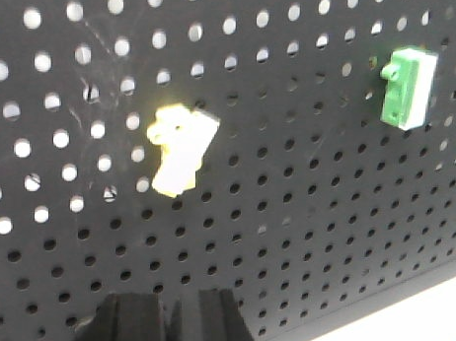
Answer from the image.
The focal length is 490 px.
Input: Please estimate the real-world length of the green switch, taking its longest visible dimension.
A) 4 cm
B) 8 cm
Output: A
